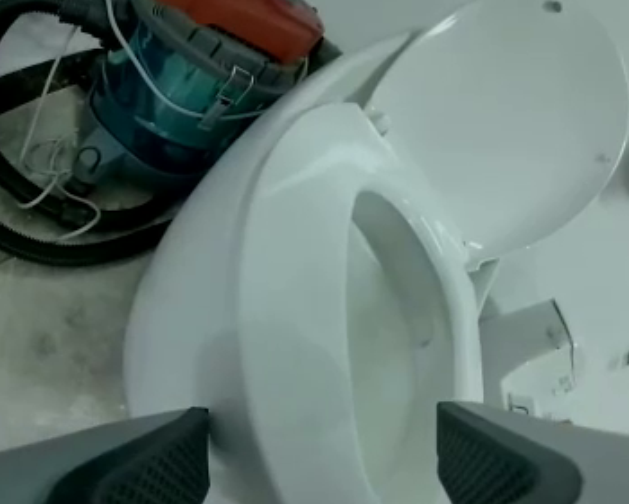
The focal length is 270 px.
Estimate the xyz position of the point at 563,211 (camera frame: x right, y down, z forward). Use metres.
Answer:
(0.416, -0.078, 0.357)

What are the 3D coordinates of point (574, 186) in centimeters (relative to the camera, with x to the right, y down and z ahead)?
(42.6, -11.9, 34.0)

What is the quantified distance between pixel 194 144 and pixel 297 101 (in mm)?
300

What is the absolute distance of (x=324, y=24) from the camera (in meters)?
0.571

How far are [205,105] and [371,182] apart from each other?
29.6 centimetres

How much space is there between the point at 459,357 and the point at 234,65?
0.489 meters

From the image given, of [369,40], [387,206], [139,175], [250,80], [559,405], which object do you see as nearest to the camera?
[387,206]

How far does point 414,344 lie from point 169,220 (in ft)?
1.713

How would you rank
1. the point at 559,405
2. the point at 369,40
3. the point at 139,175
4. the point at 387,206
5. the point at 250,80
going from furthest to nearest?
the point at 559,405 > the point at 369,40 > the point at 139,175 > the point at 250,80 > the point at 387,206

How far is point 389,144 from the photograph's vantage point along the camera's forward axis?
0.319 meters

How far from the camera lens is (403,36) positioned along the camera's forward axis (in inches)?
10.94

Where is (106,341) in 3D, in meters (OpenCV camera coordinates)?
(-0.348, 0.141, 0.377)

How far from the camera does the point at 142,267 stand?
1.556 feet

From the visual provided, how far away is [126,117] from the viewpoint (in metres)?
0.386

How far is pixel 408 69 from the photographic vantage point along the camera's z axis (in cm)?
29.7

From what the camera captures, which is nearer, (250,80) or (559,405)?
(250,80)

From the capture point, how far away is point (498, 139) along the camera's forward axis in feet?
1.106

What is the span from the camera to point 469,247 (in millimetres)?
413

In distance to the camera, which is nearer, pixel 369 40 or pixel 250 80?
pixel 250 80

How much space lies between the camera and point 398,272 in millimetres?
390

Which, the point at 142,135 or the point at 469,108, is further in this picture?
the point at 142,135

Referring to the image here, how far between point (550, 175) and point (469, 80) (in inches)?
8.15

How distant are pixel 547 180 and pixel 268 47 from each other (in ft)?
1.574
